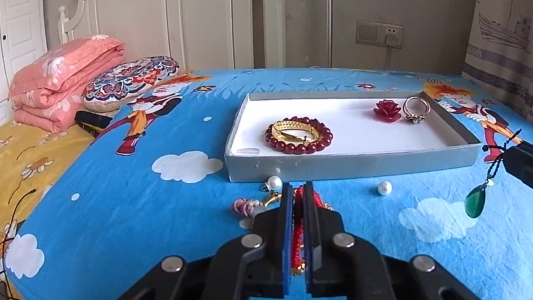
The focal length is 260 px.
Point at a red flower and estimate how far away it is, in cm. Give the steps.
Pixel: (387, 111)
Endpoints: (376, 103), (399, 118)
Apparent size = √((399 − 376)² + (118 − 103)²) = 27 px
True size ≈ 4.1 cm
Depth = focal length × true size / apparent size = 260 × 4.1 / 27 = 39.5 cm
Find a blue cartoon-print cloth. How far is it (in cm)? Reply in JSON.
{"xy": [149, 192], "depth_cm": 23.5}
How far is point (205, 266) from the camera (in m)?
0.06
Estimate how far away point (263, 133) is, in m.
0.34
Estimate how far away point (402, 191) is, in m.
0.24
